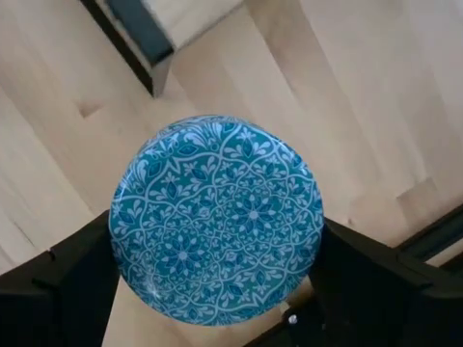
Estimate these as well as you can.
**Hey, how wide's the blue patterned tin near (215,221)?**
Roughly 57 millimetres.

